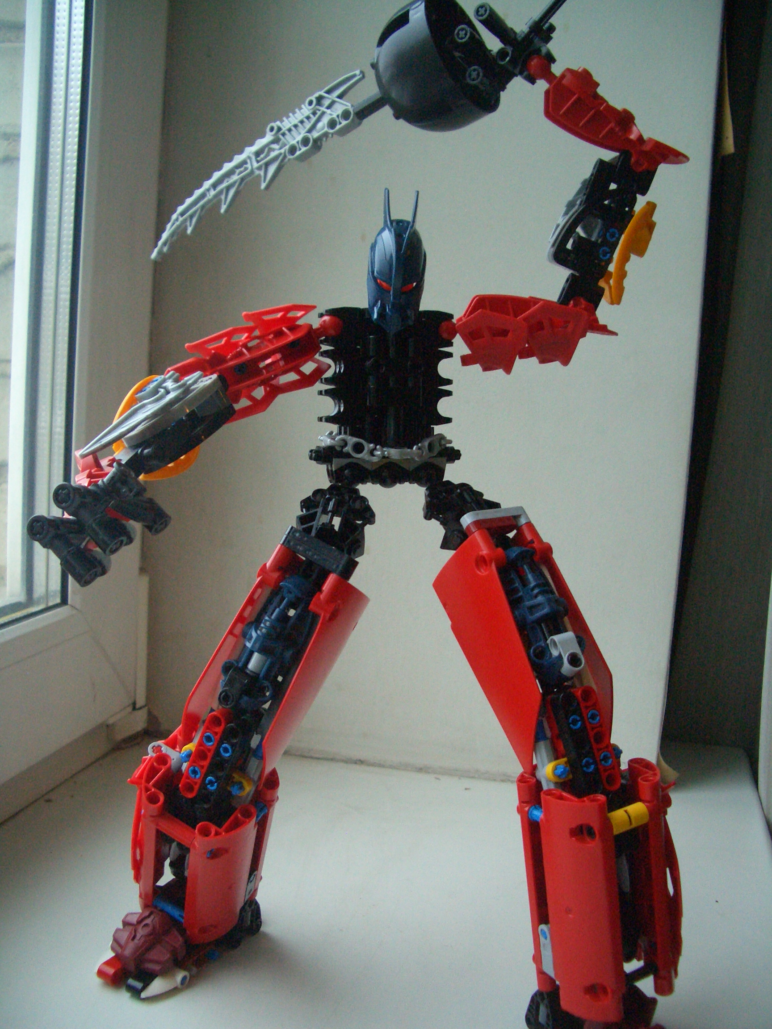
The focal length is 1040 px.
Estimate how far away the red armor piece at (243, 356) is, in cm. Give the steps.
Opposite edges: (181, 378), (315, 308)
True size ≈ 6.4 cm
Apparent size = √((315 - 181)² + (378 - 308)²) = 151 px
Distance = focal length · true size / apparent size = 1040 · 6.4 / 151 = 44.1 cm
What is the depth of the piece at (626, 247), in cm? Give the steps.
Opposite edges: (654, 202), (605, 301)
True size ≈ 4.5 cm
Apparent size = √((654 - 605)² + (301 - 202)²) = 110 px
Distance = focal length · true size / apparent size = 1040 · 4.5 / 110 = 42.5 cm
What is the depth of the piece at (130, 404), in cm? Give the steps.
Opposite edges: (130, 388), (175, 476)
True size ≈ 3.9 cm
Apparent size = √((175 - 130)² + (476 - 388)²) = 99 px
Distance = focal length · true size / apparent size = 1040 · 3.9 / 99 = 41.0 cm
